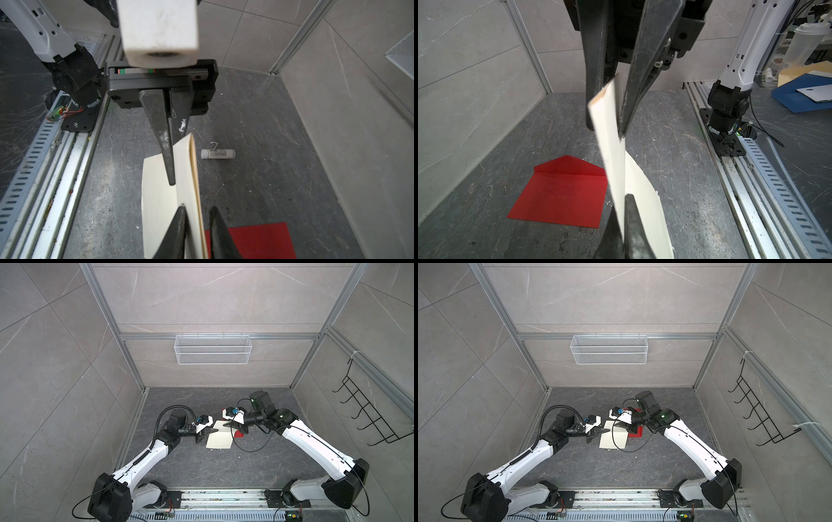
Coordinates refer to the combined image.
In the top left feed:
As the crow flies, the red envelope at [257, 241] to the surface at [118, 130] is 44.4cm.
The estimated depth of the small white glue stick at [218, 154] from the camera is 40.7cm.
Comparing the surface at [118, 130] and the red envelope at [257, 241], the more distant object is the surface at [118, 130].
Measured in 3D, the distance from the small white glue stick at [218, 154] to the surface at [358, 117] is 44.1cm.
In the depth comparison of the surface at [98, 249] and the surface at [215, 49], the closer one is the surface at [98, 249].
Along the camera's viewing axis, the surface at [133, 160] is 37.5cm out.
Of the surface at [46, 60] and the surface at [84, 79], the one in front from the camera's view is the surface at [46, 60].
The surface at [358, 117] appears at a camera distance of 43.7cm.
